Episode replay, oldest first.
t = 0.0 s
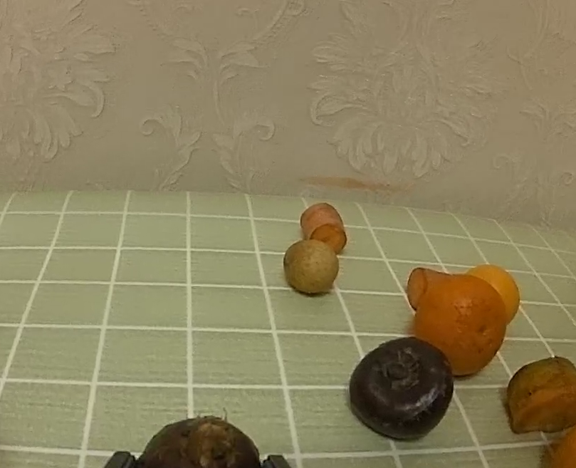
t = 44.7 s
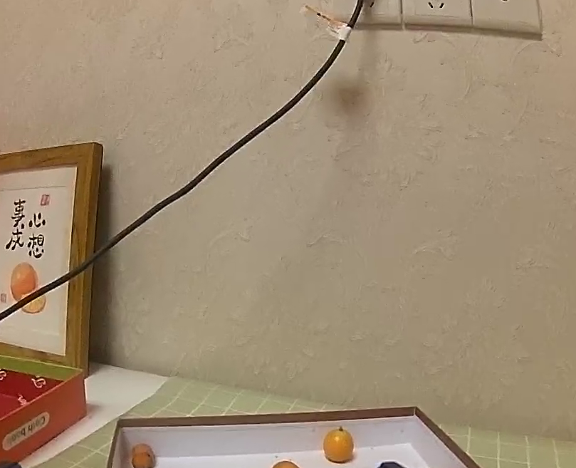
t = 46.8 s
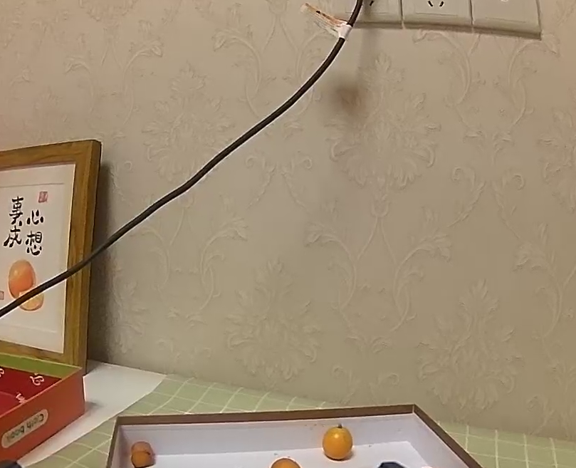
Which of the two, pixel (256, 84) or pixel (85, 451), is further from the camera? pixel (256, 84)
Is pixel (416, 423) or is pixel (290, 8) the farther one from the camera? pixel (290, 8)
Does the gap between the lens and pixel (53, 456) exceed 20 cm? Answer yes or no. Yes.
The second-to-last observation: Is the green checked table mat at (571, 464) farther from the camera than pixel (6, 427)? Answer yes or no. Yes.
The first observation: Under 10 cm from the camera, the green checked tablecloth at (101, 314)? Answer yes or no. No.
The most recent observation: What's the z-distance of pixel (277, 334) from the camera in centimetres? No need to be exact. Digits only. 71
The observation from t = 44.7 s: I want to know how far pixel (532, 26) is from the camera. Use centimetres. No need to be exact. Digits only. 57
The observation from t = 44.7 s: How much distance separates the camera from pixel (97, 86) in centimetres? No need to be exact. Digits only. 77
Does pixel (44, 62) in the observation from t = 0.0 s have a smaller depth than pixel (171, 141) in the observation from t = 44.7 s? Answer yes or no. Yes.
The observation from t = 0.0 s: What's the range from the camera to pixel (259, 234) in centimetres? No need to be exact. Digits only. 31
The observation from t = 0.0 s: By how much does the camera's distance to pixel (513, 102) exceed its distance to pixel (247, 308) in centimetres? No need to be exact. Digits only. 13
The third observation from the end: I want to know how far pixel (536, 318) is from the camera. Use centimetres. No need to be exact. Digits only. 28
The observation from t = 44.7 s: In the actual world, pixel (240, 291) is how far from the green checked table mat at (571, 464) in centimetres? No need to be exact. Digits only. 49
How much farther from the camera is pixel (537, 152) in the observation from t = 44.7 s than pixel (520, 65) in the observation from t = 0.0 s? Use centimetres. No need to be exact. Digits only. 22
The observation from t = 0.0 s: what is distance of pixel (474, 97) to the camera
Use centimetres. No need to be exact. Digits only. 38
